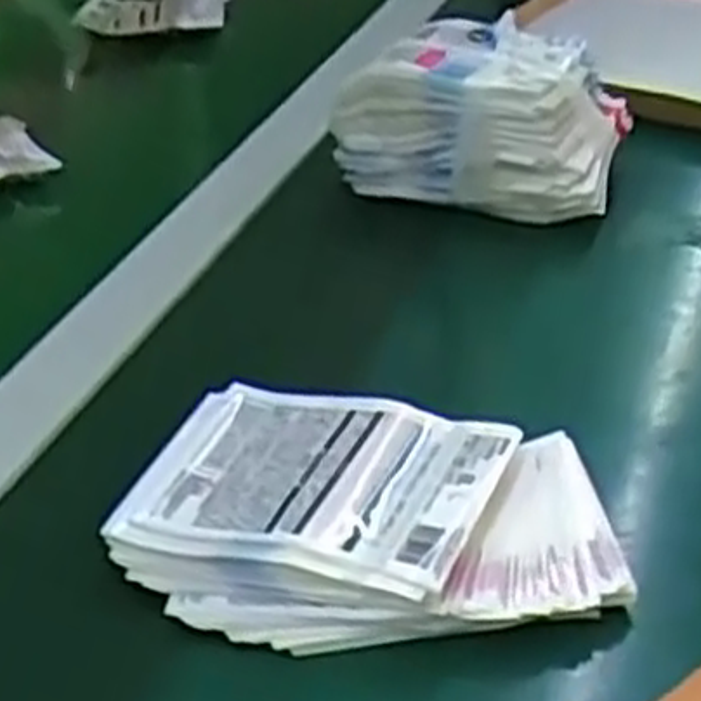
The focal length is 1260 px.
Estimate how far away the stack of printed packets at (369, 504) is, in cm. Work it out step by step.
Opposite edges: (99, 528), (636, 585)
Actual span ~ 22.9 cm
Apparent span = sqrt((636 - 99)**2 + (585 - 528)**2) = 540 px
Depth = focal length * actual span / apparent span = 1260 * 22.9 / 540 = 53.4 cm
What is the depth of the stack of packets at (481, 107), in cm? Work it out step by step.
Opposite edges: (330, 119), (630, 119)
Actual span ~ 19.1 cm
Apparent span = 630 - 330 = 300 px
Depth = focal length * actual span / apparent span = 1260 * 19.1 / 300 = 80.2 cm
